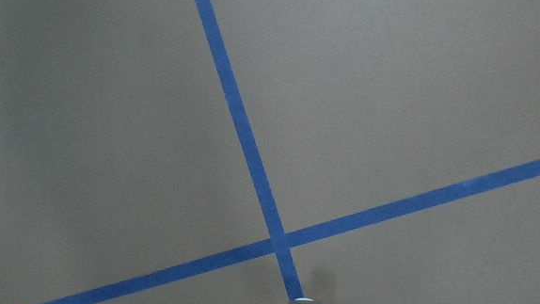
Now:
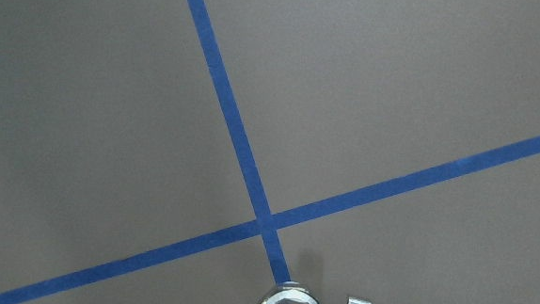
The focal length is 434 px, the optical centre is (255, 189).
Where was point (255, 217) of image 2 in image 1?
[269, 236]
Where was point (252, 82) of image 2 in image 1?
[266, 107]
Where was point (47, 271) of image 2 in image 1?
[70, 287]
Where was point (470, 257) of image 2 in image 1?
[477, 275]
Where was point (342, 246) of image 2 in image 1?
[353, 263]
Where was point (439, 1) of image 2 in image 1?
[444, 31]
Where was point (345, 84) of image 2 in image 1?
[355, 109]
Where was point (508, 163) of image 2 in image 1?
[512, 184]
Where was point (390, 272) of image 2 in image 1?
[400, 289]
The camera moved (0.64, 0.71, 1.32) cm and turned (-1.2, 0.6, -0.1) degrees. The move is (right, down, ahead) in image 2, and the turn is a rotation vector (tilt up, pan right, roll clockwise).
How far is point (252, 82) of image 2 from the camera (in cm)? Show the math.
Same point in image 1: (266, 107)
Lens distortion: small
Corrected for the turn = (266, 107) rotated by (1.2, -0.6, 0.1) degrees = (262, 98)
Disparity in y = 98 − 82 = 16 px
Pixels from centre = 98 − 189 = -91 px
Depth = (focal length × move down − pixels from centre × move ahead) ÷ disparity = (434 × 0.71 − (-91) × 1.32) ÷ 16 = (308.14 − (-120.12)) ÷ 16 = 428.26 ÷ 16 = 26.8 cm
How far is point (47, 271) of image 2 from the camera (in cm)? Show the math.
Same point in image 1: (70, 287)
Lens distortion: small
Corrected for the turn = (70, 287) rotated by (1.2, -0.6, 0.1) degrees = (65, 278)
Disparity in x = 65 − 47 = 18 px
Pixels from centre = 65 − 255 = -190 px
Depth = (focal length × move right − pixels from centre × move ahead) ÷ disparity = (434 × 0.64 − (-190) × 1.32) ÷ 18 = (277.76 − (-250.8)) ÷ 18 = 528.56 ÷ 18 = 29.4 cm
